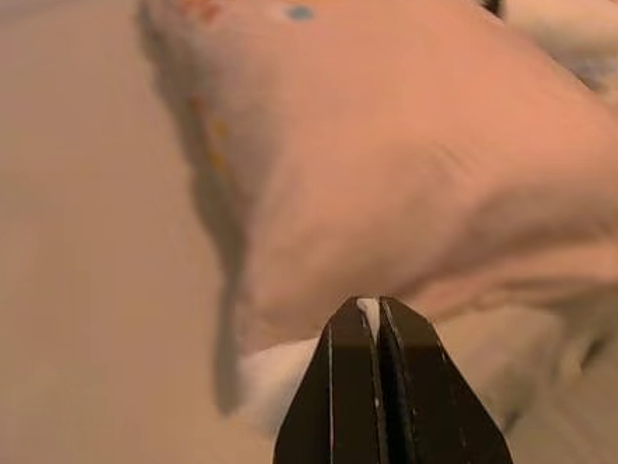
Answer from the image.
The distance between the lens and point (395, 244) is 420 mm.
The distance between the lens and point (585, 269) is 495 mm.
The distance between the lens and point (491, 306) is 493 mm.
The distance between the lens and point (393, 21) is 514 mm.
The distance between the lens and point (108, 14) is 861 mm.
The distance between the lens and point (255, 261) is 397 mm.
